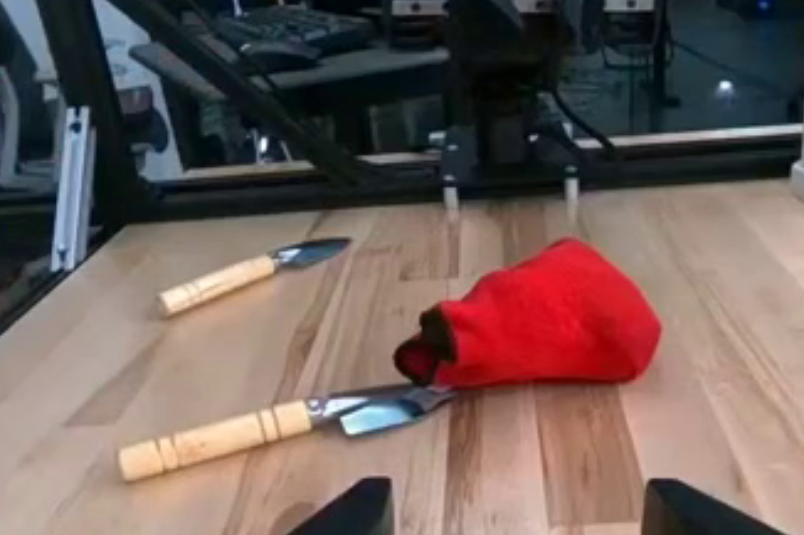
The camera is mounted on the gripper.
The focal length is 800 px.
1. Where does the wooden handle located at (154, 457) sit, left or right, with respect to the gripper?
left
2. If we only count the gripper's forward direction, how far is the wooden handle located at (154, 457) from the fingertips? I need it in m. Roughly is fine.
0.25 meters
